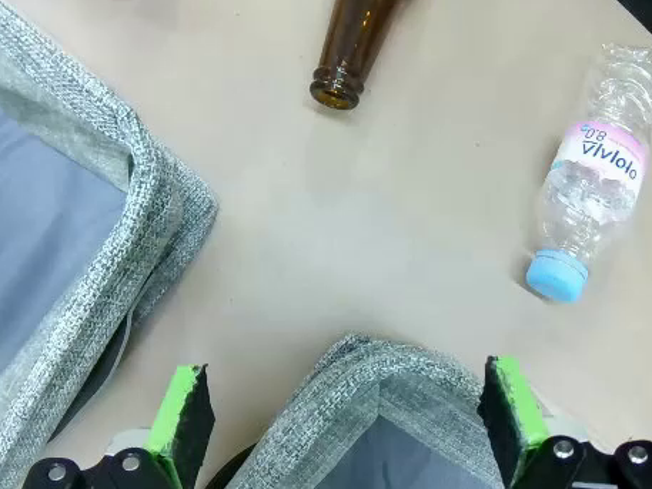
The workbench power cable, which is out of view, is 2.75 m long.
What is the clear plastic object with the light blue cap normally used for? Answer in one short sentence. It is normally used for holding a drink such as water.
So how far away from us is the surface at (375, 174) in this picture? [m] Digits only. 0.281
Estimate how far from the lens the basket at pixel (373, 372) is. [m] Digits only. 0.181
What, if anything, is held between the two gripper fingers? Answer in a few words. Nothing is being held
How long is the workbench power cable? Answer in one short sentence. The workbench power cable is 2.75 m long.
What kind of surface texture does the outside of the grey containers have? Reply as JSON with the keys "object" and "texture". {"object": "grey containers", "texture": "woven fabric"}
